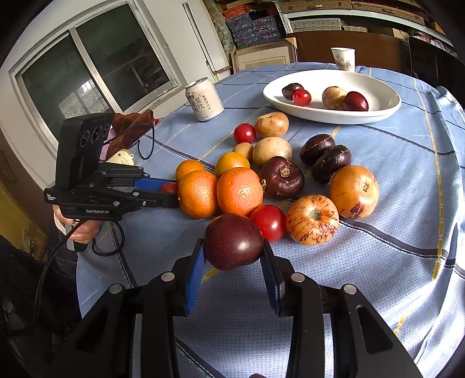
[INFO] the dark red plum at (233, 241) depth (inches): 4
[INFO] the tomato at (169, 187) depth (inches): 8
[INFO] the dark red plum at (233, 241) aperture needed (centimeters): 4
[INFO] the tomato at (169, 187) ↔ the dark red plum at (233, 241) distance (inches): 5
